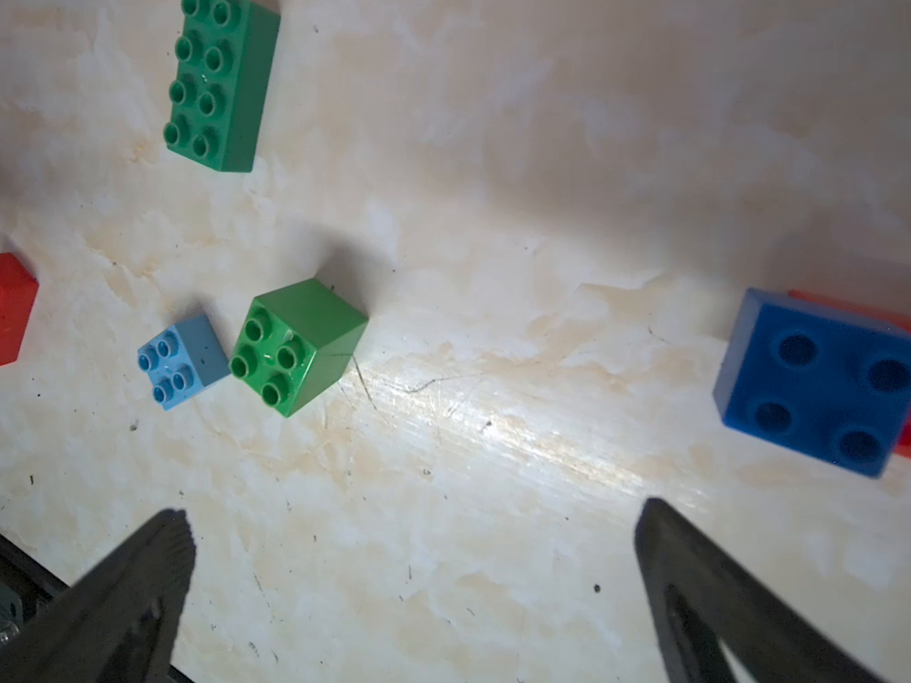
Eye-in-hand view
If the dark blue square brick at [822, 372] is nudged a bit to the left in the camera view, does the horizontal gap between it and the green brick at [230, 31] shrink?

yes

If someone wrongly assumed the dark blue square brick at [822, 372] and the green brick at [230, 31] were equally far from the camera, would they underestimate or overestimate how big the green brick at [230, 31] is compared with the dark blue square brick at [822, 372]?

underestimate

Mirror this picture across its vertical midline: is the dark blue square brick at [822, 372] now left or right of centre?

left

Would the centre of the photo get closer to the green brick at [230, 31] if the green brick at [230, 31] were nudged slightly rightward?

yes

